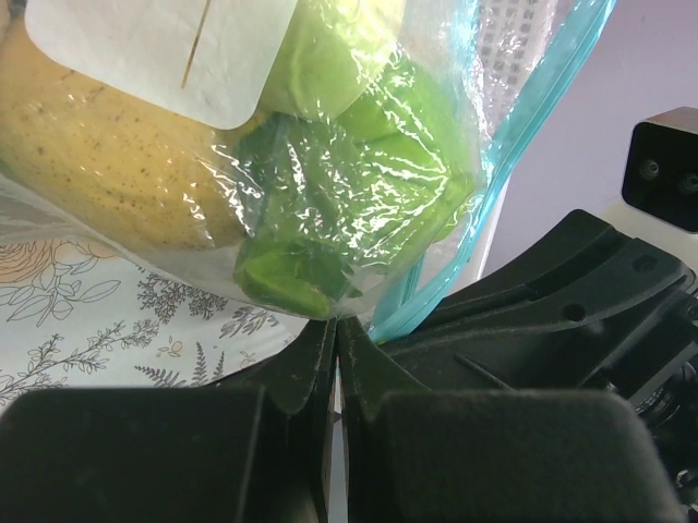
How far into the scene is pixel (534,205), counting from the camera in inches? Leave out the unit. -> 26.9
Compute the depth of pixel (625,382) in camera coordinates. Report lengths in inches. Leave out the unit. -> 6.3
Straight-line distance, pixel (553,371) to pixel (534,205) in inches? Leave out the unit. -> 22.8
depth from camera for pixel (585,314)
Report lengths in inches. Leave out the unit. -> 6.1
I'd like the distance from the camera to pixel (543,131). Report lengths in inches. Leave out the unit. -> 26.1
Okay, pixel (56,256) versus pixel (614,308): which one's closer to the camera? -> pixel (614,308)
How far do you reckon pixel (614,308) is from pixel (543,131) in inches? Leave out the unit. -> 23.6
